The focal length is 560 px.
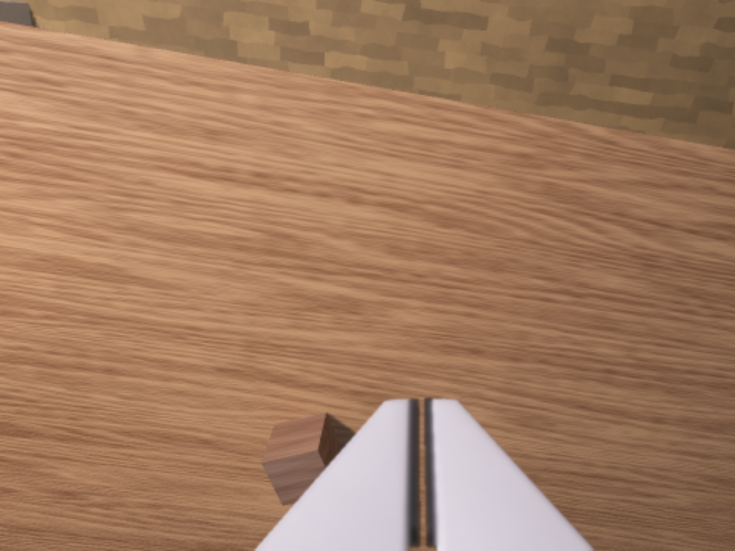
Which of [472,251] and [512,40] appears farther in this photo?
[512,40]

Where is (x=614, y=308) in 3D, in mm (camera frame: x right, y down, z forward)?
(136, 18, 298)

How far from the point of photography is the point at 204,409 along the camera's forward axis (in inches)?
13.60

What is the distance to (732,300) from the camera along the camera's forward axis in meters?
0.290

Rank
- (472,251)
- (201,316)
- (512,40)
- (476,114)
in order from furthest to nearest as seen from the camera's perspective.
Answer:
(512,40) → (201,316) → (472,251) → (476,114)

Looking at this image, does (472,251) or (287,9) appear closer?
(472,251)

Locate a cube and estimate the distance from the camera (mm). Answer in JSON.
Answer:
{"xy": [299, 455], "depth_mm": 312}

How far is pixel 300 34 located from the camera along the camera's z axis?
2.701ft

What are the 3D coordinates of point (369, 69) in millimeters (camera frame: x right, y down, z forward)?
(5, -305, 835)

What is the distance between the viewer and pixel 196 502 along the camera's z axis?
1.239 feet

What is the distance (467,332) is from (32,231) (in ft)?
0.771

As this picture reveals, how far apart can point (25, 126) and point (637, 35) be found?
795mm

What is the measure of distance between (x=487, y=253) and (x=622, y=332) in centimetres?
9.2

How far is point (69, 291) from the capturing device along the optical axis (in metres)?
0.319

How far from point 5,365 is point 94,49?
0.629ft

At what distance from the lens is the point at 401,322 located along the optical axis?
311 millimetres

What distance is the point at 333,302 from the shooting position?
30.9 centimetres

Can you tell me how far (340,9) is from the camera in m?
0.805
